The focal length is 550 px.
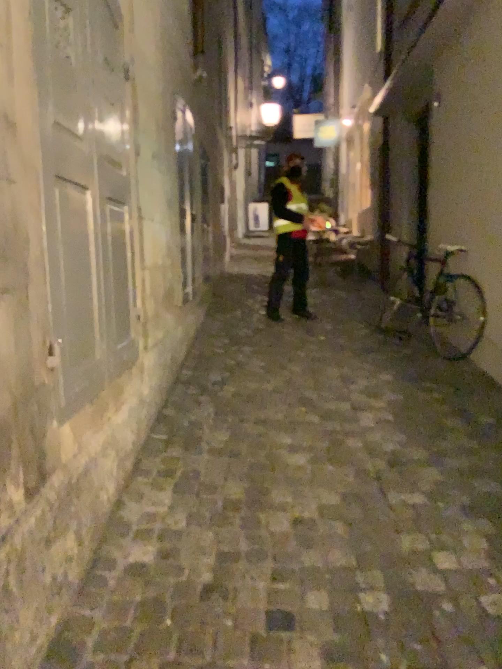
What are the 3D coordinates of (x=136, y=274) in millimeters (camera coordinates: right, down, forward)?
(-606, -281, 2930)

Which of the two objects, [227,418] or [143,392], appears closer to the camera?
[143,392]

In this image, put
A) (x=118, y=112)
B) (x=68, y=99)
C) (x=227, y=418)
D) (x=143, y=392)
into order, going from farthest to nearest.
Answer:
(x=227, y=418) > (x=143, y=392) > (x=118, y=112) > (x=68, y=99)

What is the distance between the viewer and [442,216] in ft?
15.1

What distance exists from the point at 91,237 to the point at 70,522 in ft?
3.36

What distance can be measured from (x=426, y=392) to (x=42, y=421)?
268 centimetres

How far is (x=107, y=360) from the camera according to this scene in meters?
2.35

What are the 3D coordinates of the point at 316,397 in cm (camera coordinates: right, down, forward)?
(43, 46, 360)

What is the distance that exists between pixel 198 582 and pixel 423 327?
3.68 metres

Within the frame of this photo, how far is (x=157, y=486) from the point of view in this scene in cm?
242

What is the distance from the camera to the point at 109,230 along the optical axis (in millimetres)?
2381

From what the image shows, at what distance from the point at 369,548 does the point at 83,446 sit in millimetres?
1105

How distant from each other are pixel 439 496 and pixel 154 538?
1215mm

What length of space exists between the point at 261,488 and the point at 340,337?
2.73 metres

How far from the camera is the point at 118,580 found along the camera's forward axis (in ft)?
5.99

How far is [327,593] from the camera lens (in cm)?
181

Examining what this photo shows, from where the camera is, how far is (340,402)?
3498 mm

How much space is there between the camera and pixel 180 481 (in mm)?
2484

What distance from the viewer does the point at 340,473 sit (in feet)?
8.52

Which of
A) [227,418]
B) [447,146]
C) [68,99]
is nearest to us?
[68,99]

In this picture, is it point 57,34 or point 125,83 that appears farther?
point 125,83

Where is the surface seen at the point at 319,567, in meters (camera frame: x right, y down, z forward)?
(0.24, 0.84, 1.93)

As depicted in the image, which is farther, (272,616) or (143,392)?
(143,392)
